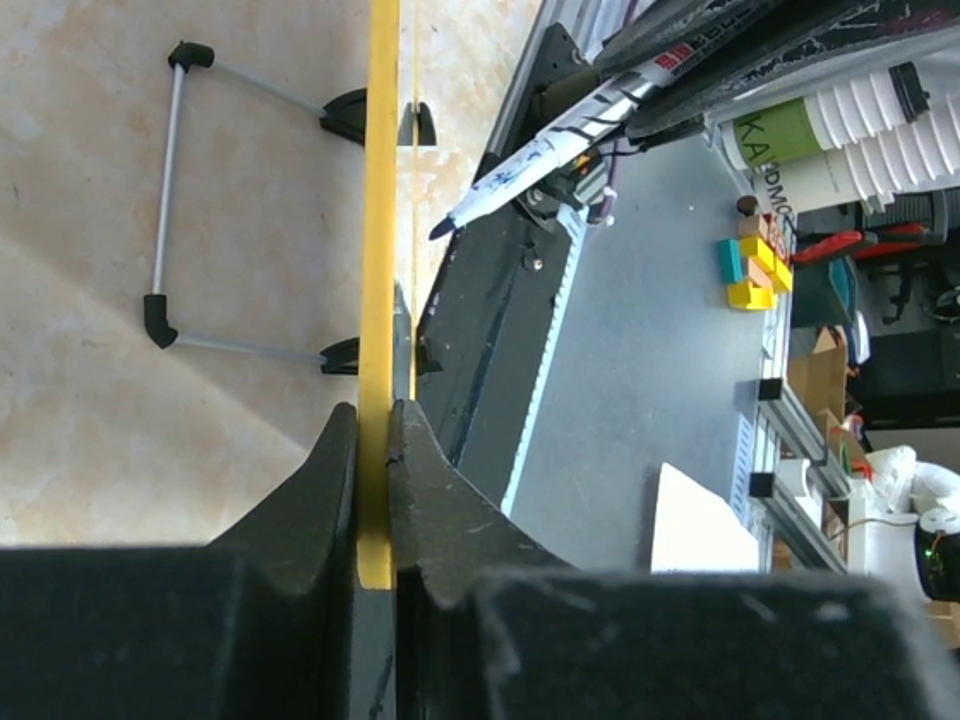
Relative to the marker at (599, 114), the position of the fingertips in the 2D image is lower.
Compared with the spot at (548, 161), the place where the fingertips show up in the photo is lower.
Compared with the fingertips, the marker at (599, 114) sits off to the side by 5 cm to the right.
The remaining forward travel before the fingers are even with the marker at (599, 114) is 7 cm.
